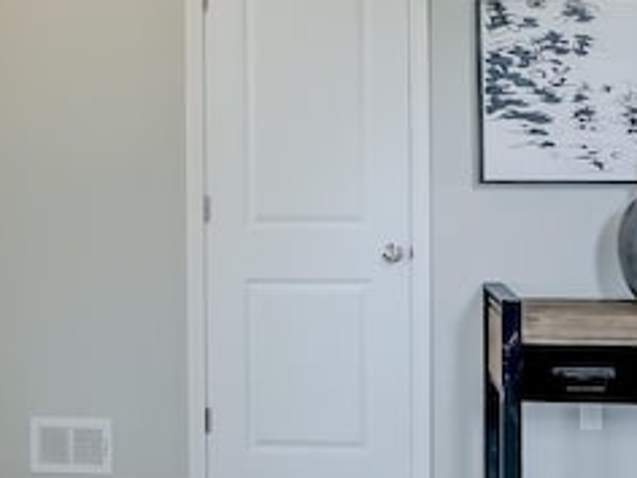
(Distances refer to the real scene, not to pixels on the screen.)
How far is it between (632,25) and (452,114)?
647 mm

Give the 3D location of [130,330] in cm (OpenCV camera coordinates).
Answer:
(-66, 32, 378)

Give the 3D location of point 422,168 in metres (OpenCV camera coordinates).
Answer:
(0.34, -0.24, 3.76)

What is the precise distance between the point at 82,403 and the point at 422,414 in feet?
3.85

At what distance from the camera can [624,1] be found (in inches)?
145

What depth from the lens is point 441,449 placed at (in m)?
3.88

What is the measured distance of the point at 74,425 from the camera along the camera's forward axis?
3809 millimetres

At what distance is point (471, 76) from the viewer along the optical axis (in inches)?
147

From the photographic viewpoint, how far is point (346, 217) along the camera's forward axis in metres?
3.78

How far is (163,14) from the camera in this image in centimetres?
367

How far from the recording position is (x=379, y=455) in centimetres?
387

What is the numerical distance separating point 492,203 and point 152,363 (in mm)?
1289

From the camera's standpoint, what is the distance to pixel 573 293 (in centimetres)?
382

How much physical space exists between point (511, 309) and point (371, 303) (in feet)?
1.86

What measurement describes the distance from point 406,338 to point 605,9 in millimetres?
1286

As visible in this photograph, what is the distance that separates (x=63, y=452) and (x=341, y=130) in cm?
149

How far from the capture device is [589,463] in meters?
3.89

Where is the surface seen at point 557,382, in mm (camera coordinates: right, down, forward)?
(697, 416, 3436)
